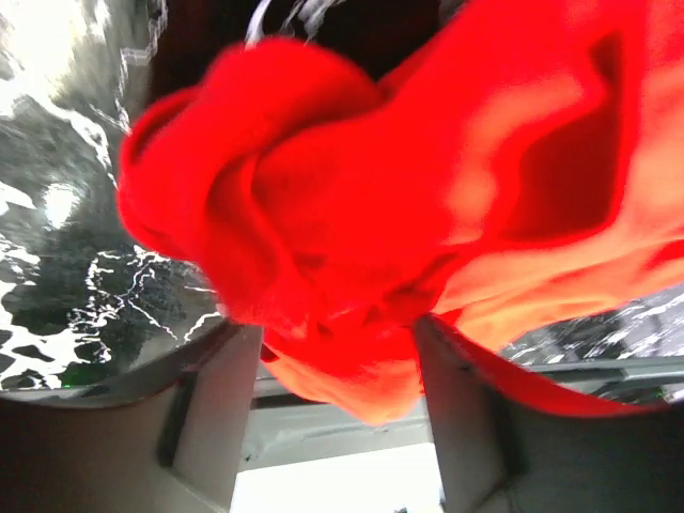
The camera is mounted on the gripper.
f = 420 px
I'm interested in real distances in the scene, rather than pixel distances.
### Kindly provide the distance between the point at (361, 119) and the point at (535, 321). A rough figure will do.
About 179 millimeters

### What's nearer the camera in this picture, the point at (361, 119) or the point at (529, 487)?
The point at (529, 487)

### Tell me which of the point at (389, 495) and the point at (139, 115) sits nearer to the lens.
The point at (139, 115)

